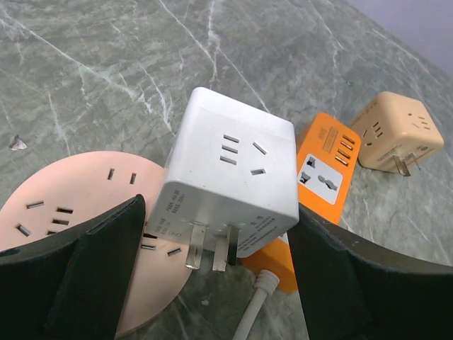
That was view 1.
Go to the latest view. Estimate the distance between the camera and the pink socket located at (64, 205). 5.7 inches.
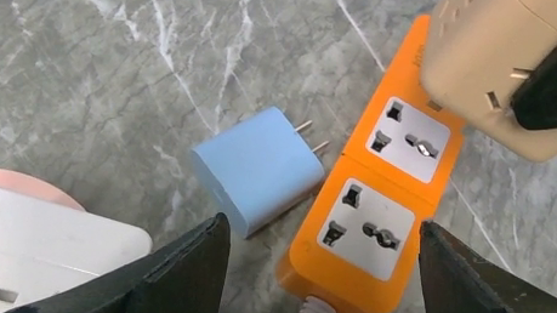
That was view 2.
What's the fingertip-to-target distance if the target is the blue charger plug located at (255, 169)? 2.3 inches.
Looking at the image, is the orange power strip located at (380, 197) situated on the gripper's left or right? Right.
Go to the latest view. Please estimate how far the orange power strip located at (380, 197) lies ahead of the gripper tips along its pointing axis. 1.6 inches.
